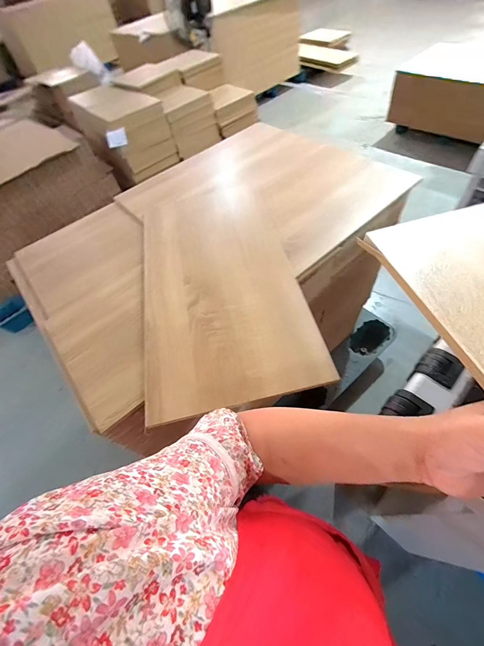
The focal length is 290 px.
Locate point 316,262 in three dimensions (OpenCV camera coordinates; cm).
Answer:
(18.6, -14.9, 71.0)

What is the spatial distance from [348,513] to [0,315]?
202.4 centimetres

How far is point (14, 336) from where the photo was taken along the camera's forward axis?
176.9 cm

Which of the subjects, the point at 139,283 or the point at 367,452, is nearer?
the point at 367,452

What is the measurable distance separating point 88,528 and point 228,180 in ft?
3.239

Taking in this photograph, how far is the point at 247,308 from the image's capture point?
24.45 inches

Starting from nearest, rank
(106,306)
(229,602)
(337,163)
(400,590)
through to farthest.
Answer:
1. (229,602)
2. (106,306)
3. (337,163)
4. (400,590)

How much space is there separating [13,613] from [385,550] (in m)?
1.371

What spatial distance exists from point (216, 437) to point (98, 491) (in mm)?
121

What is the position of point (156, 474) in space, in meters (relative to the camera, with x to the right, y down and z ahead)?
(-0.067, 0.119, 0.226)

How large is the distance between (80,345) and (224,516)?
0.548 meters

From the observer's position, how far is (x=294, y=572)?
0.689 ft

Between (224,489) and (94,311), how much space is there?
23.37 inches

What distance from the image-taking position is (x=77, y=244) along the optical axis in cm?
83.1

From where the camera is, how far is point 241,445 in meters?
0.289

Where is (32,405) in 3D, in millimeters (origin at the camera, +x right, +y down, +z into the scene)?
(-1169, 461, 1594)

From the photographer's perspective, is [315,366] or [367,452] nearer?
[367,452]

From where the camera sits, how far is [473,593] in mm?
954

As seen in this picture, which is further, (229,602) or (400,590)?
(400,590)

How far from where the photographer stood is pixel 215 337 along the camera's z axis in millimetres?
581

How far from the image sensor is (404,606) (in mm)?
1034

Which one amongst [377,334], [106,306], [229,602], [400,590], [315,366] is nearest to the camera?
[229,602]

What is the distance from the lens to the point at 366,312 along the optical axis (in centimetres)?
144.3
